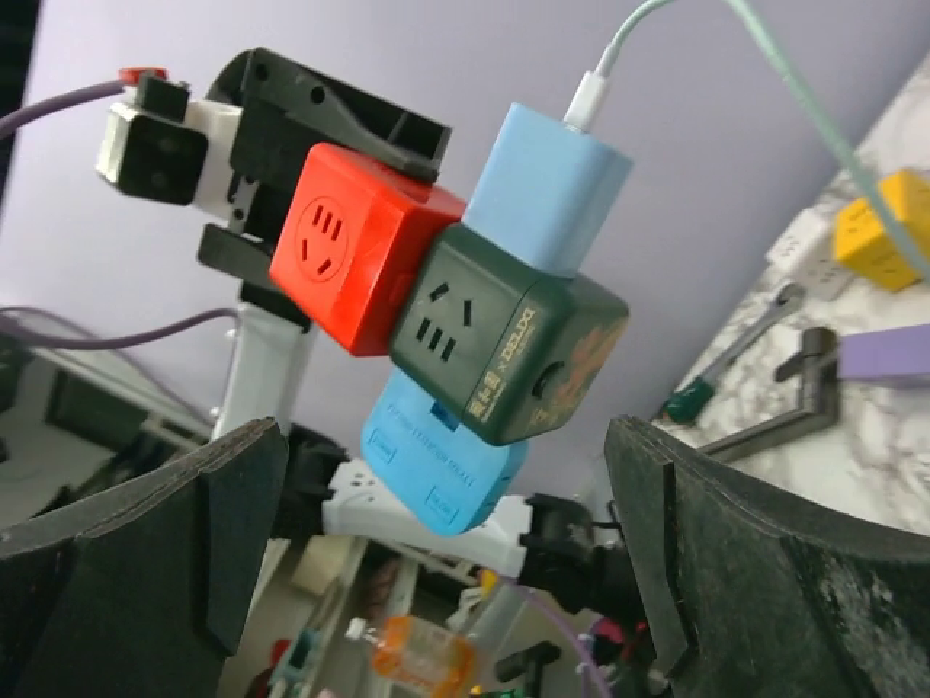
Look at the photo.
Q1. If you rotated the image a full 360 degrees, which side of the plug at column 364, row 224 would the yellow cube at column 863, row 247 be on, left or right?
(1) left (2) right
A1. (2) right

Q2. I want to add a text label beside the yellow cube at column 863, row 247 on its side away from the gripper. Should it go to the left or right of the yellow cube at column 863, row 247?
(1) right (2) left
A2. (1) right

